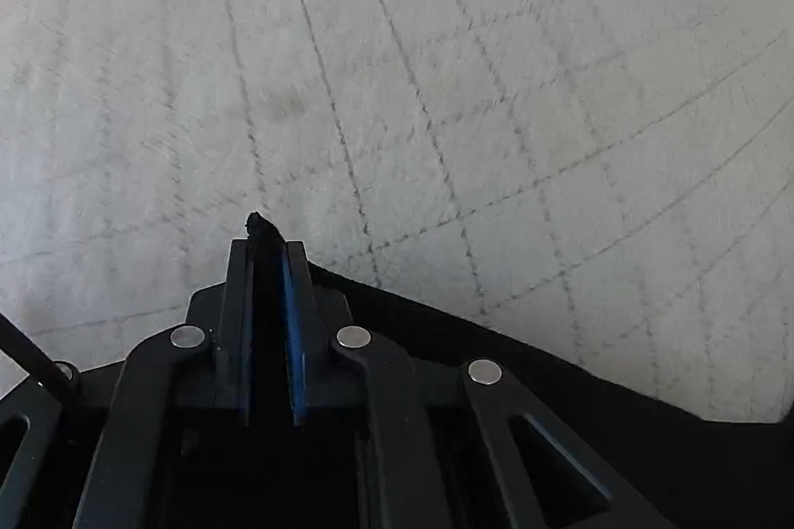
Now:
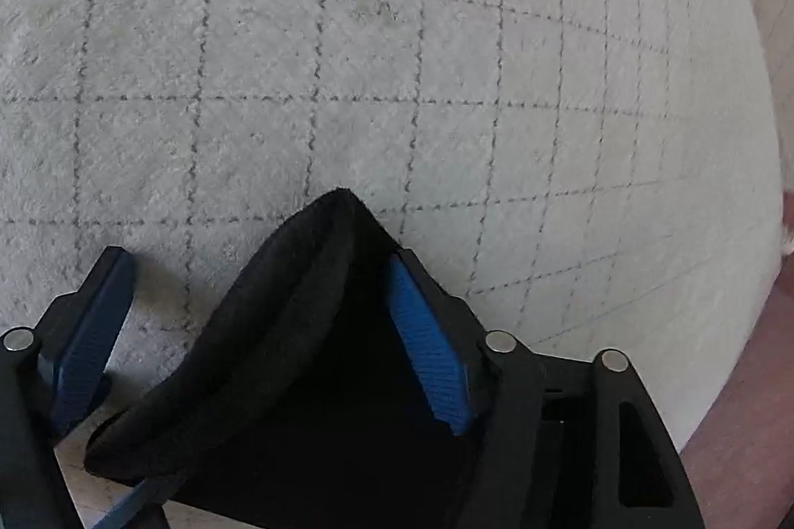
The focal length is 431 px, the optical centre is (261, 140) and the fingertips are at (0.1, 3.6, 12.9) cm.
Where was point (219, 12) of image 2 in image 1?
[182, 154]
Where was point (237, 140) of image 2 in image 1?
[213, 236]
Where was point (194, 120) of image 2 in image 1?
[181, 230]
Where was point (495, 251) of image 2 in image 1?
[496, 258]
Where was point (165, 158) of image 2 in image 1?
[168, 261]
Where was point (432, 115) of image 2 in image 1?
[367, 164]
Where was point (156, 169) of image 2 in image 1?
[163, 270]
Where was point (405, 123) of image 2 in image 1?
[343, 180]
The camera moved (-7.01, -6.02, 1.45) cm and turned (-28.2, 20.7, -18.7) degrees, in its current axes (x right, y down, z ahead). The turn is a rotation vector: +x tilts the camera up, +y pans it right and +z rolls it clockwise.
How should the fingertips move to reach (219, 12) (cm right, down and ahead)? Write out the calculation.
Match in image 1: (182, 154)
Lens distortion: small
With the camera's turn undone = (182, 154) rotated by (28.2, -20.7, 18.7) degrees = (16, -157)
Disparity in x = 16 - 219 = -203 px
Pixels from centre = 16 - 261 = -245 px
Depth = (focal length × move right - pixels from centre × move ahead) / disparity = (431 × (-7.01) - (-245) × 1.45) / (-203) = (-3021.31 - (-355.25)) / (-203) = -2666.06 / (-203) = 13.1 cm
Right of the camera ≈ -1.4 cm
Down from the camera ≈ -4.0 cm
From the fingertips = (right, down, depth) - fingertips = (-1.4, -4.0, 13.1) - (0.1, 3.6, 12.9) = (-1.5, -7.6, 0.2) cm
Would the fingertips close on that exact spot? no
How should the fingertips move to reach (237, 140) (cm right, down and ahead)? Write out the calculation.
Match in image 1: (213, 236)
Lens distortion: small
With the camera's turn undone = (213, 236) rotated by (28.2, -20.7, 18.7) degrees = (41, -34)
Disparity in x = 41 - 237 = -196 px
Pixels from centre = 41 - 261 = -220 px
Depth = (focal length × move right - pixels from centre × move ahead) / disparity = (431 × (-7.01) - (-220) × 1.45) / (-196) = (-3021.31 - (-319)) / (-196) = -2702.31 / (-196) = 13.8 cm
Right of the camera = (x - centre x) × depth / focal length = (237 - 261) × 13.8 / 431 = -0.8 cm
Down from the camera = (y - centre y) × depth / focal length = (140 - 140) × 13.8 / 431 = 0.0 cm
From the fingertips = (right, down, depth) - fingertips = (-0.8, 0.0, 13.8) - (0.1, 3.6, 12.9) = (-0.9, -3.6, 0.9) cm
Would the fingertips close on that exact spot? no
